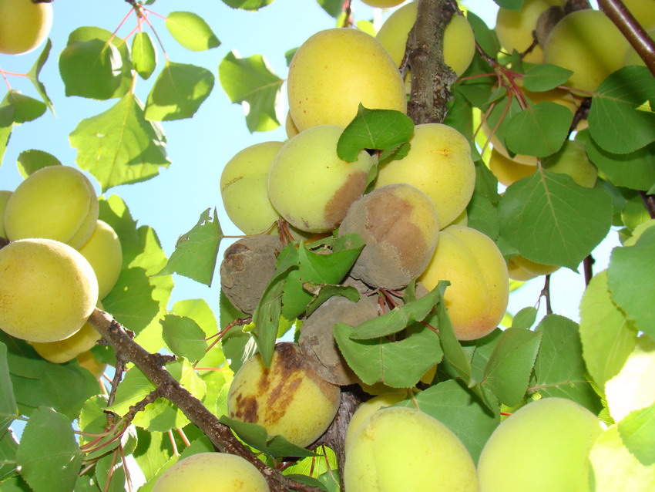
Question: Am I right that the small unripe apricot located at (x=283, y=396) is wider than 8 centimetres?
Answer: Nope

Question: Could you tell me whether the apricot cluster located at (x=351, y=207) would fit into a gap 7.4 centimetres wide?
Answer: Nope

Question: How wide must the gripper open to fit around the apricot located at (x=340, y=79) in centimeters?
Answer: Approx. 5 centimetres

